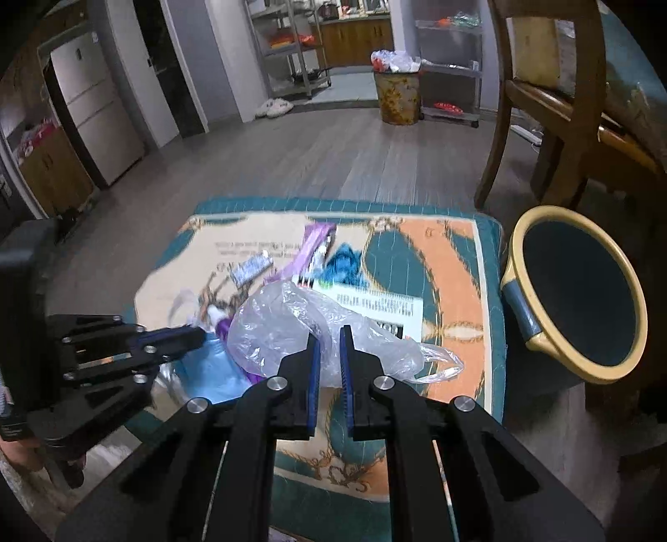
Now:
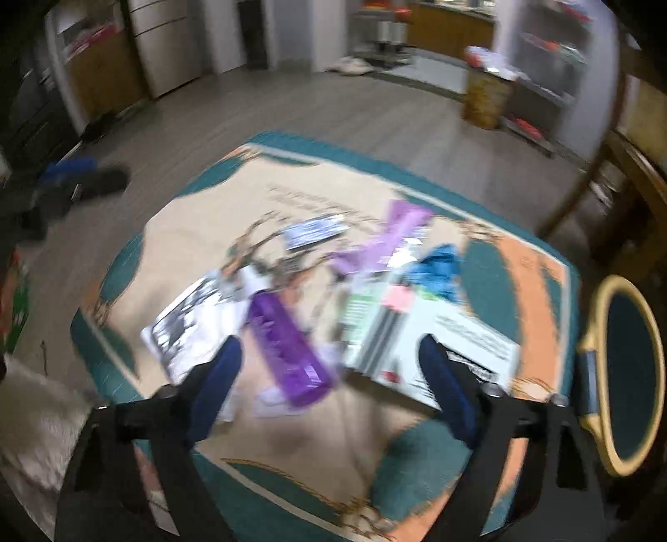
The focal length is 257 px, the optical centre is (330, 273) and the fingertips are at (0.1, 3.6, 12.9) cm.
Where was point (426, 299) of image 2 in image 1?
[324, 288]
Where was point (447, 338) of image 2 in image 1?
[348, 310]
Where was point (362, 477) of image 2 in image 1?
[324, 433]
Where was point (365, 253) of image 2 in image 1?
[282, 272]
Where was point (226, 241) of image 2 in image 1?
[194, 294]
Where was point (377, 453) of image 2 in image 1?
[326, 409]
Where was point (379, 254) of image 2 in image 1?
[291, 270]
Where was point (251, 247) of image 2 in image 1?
[212, 293]
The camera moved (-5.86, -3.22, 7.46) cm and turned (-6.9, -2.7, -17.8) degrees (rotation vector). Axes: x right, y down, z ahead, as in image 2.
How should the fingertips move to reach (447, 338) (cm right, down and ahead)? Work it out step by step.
In image 1: (348, 310)
Lens distortion: too large to triangulate
Estimated depth: about 15.3 cm
Right of the camera: about 7.7 cm
Down from the camera: about 4.3 cm
Offset = (right, down, depth) - fingertips = (7.7, 4.3, 15.3) - (0.1, 3.6, 12.9) = (7.6, 0.7, 2.4) cm
Between the fingers? no
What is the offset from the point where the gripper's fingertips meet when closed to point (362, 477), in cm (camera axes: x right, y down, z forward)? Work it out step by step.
In image 1: (324, 433)
Lens distortion: too large to triangulate
Estimated depth: about 13.5 cm
Right of the camera: about 2.2 cm
Down from the camera: about 14.1 cm
Offset = (right, down, depth) - fingertips = (2.2, 14.1, 13.5) - (0.1, 3.6, 12.9) = (2.1, 10.5, 0.6) cm
Between the fingers? no
